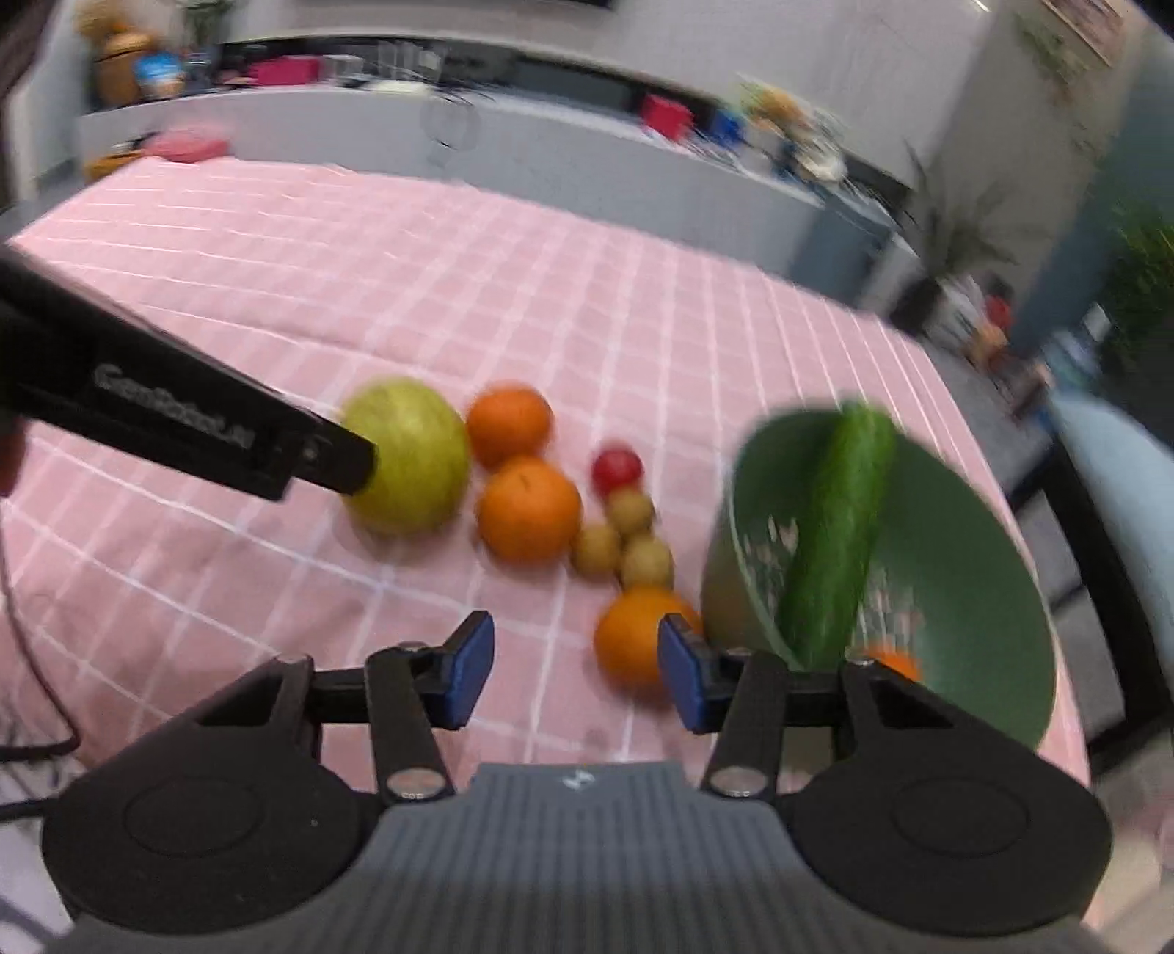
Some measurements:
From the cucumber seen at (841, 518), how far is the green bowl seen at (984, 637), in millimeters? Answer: ~121 mm
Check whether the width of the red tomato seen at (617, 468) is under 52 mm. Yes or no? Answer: yes
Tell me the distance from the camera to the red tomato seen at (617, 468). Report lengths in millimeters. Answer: It's 276 mm away.
